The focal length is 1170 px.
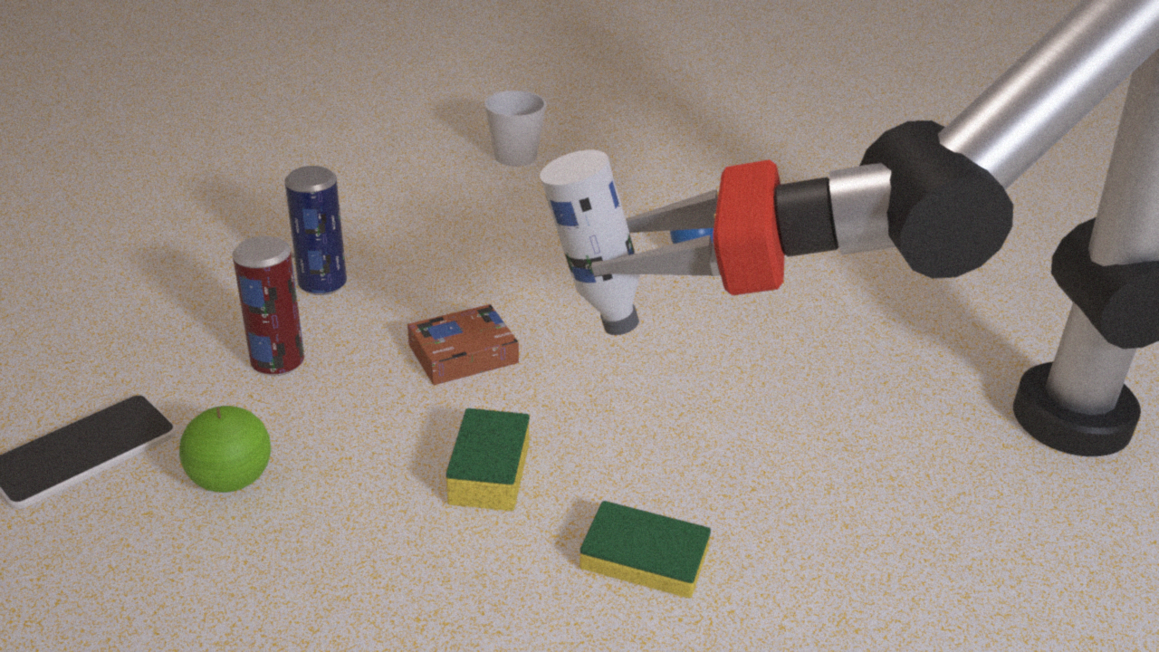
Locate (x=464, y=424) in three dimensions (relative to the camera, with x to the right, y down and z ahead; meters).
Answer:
(-0.103, 0.088, 1.048)

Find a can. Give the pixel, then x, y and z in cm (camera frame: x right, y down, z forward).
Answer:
[316,229], at (-27.4, -10.1, 122.4)

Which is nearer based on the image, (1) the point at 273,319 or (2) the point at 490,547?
(2) the point at 490,547

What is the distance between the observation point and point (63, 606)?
3.000 ft

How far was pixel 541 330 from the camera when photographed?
1235mm

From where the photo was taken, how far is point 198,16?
1.927m

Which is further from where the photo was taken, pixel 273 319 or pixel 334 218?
pixel 334 218

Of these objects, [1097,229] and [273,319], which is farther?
[273,319]

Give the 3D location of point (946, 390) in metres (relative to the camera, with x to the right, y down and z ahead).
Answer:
(0.366, 0.065, 1.170)

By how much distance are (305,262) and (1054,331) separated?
31.66 inches

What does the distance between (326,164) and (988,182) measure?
943mm

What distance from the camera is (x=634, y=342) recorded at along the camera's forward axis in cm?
122.1

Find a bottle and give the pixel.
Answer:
[593,233]

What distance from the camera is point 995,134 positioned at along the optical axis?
32.88 inches

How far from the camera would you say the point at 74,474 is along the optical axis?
3.359 feet

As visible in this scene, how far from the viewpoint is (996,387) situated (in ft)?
3.863

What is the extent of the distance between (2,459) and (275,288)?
0.917 ft

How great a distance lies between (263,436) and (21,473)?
218 millimetres

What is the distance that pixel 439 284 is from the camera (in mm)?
1299
